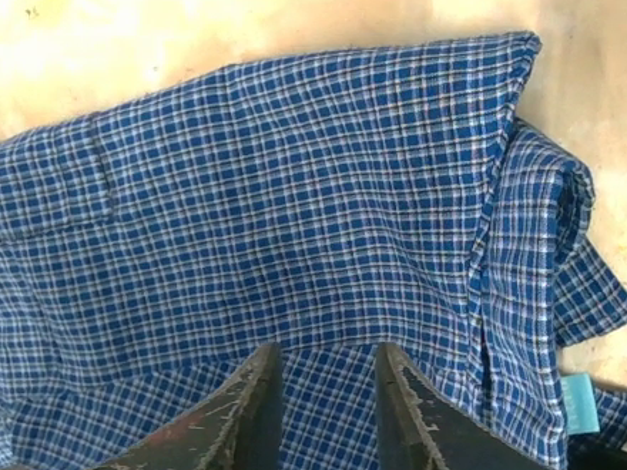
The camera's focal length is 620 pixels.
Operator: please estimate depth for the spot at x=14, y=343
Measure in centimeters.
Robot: Looks like 30 cm.
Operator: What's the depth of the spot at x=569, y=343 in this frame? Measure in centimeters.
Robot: 22 cm or so.
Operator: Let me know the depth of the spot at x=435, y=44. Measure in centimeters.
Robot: Looks like 20 cm.
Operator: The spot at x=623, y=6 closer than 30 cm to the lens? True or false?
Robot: True
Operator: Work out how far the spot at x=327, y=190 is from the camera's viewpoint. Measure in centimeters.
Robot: Depth: 23 cm.
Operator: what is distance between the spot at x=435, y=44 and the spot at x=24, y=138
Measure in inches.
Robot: Estimated: 7 in.
